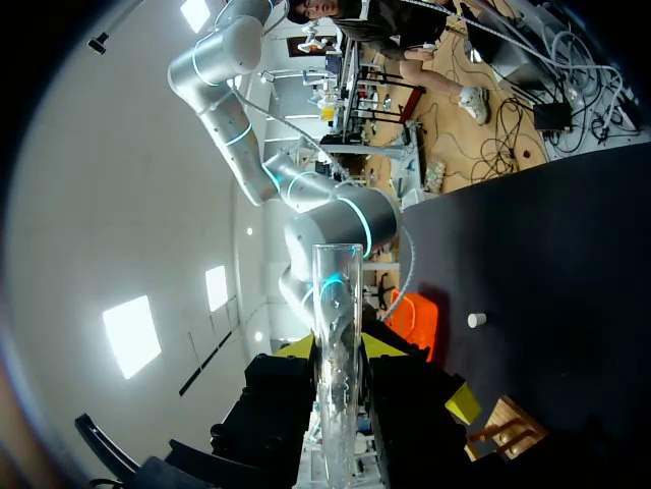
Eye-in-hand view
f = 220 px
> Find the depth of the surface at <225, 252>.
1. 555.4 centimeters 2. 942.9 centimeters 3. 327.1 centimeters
3.
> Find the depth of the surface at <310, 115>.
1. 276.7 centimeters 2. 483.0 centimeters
2.
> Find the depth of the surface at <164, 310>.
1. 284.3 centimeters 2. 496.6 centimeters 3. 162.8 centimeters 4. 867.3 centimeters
3.
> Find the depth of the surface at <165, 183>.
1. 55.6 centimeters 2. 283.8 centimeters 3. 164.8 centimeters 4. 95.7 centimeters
3.
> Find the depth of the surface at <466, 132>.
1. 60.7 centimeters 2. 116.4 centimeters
2.
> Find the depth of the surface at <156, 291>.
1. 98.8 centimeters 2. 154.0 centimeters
2.
